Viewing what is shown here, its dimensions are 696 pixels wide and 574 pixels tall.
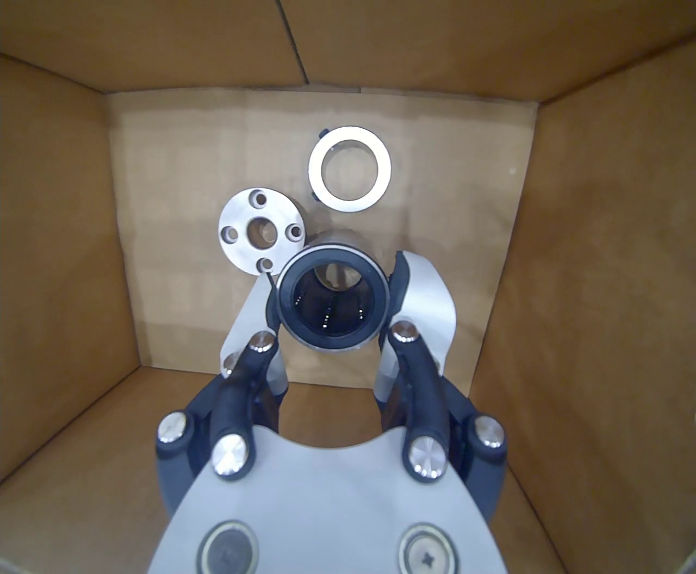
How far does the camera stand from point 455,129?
0.514 ft

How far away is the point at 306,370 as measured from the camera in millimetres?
213

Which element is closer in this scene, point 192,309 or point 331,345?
point 331,345

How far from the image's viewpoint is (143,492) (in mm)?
129

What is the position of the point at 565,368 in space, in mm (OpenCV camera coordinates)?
(113, 46, 116)

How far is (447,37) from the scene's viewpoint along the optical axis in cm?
9.9

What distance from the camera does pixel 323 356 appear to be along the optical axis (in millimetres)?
208

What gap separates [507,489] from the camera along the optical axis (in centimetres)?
13.4

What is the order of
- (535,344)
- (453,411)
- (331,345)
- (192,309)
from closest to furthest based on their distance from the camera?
1. (453,411)
2. (331,345)
3. (535,344)
4. (192,309)

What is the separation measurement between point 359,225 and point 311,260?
0.080m

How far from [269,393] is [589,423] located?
0.445 feet

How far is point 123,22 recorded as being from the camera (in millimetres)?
93

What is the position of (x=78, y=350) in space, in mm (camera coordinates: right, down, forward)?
(-177, 52, 170)

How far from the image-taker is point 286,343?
0.209 metres

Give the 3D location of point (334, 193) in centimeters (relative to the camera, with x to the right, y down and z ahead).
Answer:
(0.0, -5.5, 17.4)

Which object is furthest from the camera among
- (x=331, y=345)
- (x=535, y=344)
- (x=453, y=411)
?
(x=535, y=344)

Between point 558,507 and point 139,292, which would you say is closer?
point 558,507

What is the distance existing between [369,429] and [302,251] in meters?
0.140

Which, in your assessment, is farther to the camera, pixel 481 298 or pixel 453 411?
pixel 481 298

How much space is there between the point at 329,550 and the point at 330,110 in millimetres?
194

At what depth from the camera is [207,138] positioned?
0.573 feet

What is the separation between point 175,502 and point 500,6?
0.171m

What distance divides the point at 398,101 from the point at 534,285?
0.139 meters
